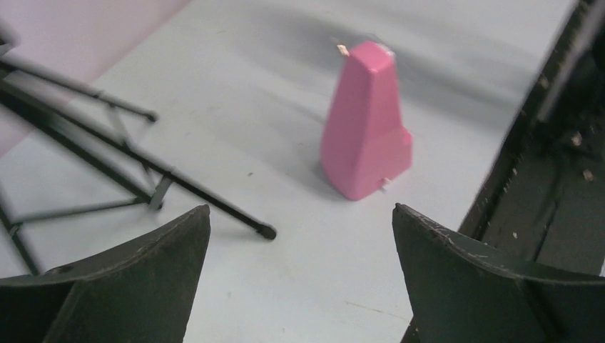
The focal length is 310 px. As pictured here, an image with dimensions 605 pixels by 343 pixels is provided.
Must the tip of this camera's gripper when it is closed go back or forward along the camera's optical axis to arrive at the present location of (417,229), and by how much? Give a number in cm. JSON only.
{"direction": "back", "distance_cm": 3.3}

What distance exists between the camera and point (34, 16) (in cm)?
50.4

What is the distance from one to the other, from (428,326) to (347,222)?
0.30 meters

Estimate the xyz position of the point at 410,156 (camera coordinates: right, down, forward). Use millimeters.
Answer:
(142, -20, 412)

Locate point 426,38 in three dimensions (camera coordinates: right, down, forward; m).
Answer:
(0.217, -0.237, 0.545)

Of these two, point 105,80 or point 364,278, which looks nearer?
point 364,278

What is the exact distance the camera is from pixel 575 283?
0.05 meters

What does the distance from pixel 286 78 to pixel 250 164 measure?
17.7 centimetres

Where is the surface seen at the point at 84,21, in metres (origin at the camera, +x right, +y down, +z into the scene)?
(-0.406, -0.276, 0.560)

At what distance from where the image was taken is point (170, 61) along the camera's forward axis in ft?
1.99

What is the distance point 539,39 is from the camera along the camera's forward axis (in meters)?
0.51

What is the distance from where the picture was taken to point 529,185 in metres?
0.40

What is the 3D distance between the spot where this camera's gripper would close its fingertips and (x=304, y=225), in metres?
0.27

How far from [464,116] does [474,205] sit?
14.5cm

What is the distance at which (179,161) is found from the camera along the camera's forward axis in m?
0.49

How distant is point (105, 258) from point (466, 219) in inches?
15.99

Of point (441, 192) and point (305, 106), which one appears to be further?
point (305, 106)

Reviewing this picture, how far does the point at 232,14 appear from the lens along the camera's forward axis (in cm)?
65.2

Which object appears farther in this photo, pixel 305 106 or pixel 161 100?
pixel 161 100

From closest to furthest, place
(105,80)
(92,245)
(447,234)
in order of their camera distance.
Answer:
1. (447,234)
2. (92,245)
3. (105,80)

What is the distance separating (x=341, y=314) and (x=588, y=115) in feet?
1.43

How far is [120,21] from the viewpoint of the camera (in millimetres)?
607

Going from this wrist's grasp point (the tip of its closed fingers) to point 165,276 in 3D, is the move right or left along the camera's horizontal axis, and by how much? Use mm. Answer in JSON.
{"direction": "left", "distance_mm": 43}

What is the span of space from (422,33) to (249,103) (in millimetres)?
337

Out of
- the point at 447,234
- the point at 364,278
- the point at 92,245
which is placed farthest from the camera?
the point at 92,245

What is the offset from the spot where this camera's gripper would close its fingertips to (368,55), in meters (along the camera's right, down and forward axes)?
(0.059, -0.123, 0.125)

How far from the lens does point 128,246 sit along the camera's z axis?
9.2 centimetres
